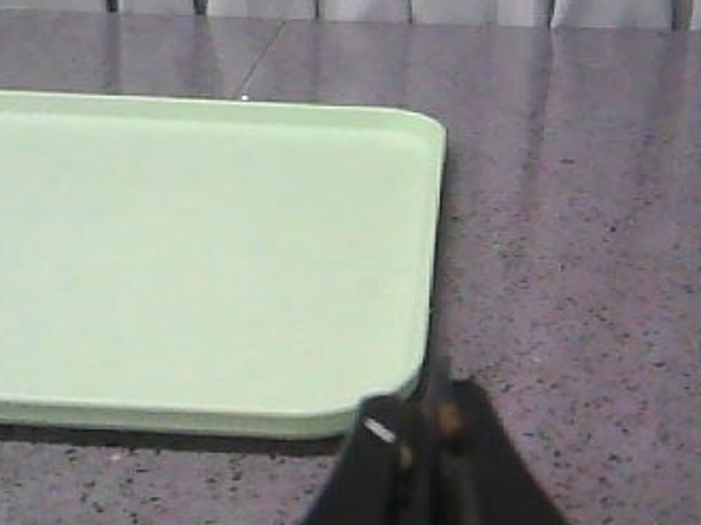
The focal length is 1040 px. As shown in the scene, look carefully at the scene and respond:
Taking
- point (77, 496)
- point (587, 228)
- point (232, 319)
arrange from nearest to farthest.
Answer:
point (77, 496) < point (232, 319) < point (587, 228)

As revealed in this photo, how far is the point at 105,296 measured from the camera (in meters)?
0.362

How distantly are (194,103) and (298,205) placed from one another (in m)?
0.117

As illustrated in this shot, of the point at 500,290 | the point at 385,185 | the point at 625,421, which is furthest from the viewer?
the point at 385,185

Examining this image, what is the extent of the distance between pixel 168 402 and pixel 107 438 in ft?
0.079

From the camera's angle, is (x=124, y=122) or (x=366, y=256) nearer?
(x=366, y=256)

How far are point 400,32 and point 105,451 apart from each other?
0.484 m

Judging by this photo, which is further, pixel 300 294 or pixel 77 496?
pixel 300 294

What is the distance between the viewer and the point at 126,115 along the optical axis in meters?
0.525

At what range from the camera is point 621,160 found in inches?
19.18

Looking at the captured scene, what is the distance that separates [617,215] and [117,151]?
0.226 metres

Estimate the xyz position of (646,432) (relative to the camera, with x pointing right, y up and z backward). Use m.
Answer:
(0.083, -0.047, -0.293)

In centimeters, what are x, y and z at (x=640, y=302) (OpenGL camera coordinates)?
(10.0, -1.4, -36.0)

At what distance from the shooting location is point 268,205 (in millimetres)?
433

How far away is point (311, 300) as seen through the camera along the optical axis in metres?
0.358

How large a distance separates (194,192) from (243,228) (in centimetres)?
4.3

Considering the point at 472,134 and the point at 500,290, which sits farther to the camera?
the point at 472,134

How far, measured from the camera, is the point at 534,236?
16.11 inches

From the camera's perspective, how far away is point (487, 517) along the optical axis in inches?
3.39

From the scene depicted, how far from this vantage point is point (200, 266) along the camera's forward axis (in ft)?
1.252

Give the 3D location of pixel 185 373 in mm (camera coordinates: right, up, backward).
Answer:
(-49, -33, -319)

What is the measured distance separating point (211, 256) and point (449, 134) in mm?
177

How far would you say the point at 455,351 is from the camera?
13.07 inches
